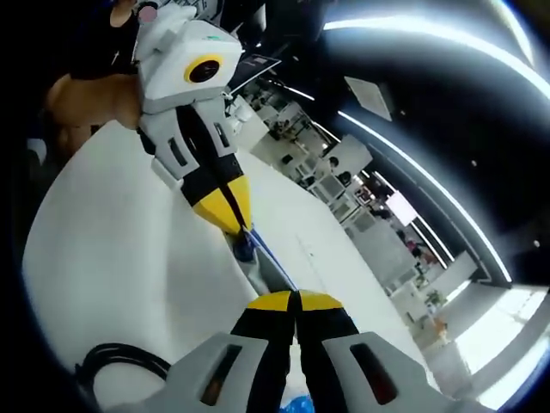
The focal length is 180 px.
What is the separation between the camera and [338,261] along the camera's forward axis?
63.6cm

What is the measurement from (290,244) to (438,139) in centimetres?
331.0

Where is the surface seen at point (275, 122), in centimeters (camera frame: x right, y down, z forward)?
(-50.8, -265.3, 508.3)

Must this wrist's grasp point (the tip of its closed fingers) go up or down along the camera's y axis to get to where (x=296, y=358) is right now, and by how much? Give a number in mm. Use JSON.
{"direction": "down", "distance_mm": 169}

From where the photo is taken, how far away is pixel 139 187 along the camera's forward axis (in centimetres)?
21.4

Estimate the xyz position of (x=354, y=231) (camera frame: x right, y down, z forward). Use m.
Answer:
(0.864, 0.301, 2.426)

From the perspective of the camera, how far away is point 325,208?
1084 millimetres

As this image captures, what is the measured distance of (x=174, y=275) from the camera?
182 millimetres

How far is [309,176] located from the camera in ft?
11.38

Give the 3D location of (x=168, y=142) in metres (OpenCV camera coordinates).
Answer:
(-0.094, -0.052, 0.109)

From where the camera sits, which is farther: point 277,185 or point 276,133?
point 276,133

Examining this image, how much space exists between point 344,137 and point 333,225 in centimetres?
474.6

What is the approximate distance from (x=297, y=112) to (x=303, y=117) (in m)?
0.25

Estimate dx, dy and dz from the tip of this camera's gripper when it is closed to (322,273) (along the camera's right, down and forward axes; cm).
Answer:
(7.3, 11.9, 35.2)

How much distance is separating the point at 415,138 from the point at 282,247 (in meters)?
3.79

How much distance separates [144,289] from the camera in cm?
13.7

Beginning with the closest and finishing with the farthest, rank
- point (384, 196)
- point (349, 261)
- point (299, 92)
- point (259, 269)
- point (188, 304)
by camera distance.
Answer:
point (259, 269), point (188, 304), point (349, 261), point (384, 196), point (299, 92)

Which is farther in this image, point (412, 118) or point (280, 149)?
point (280, 149)

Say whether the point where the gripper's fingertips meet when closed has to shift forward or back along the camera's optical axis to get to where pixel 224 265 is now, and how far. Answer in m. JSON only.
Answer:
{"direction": "forward", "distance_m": 0.132}

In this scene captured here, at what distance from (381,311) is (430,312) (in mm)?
2795

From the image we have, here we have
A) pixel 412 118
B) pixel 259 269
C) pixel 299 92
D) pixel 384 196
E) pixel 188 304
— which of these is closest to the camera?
pixel 259 269

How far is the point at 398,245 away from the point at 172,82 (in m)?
1.42

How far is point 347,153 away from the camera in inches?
192.78

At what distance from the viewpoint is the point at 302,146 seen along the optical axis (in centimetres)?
505.6

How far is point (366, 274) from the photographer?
77.8 cm

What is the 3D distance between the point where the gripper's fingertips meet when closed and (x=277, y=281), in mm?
23

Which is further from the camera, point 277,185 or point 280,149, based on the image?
point 280,149
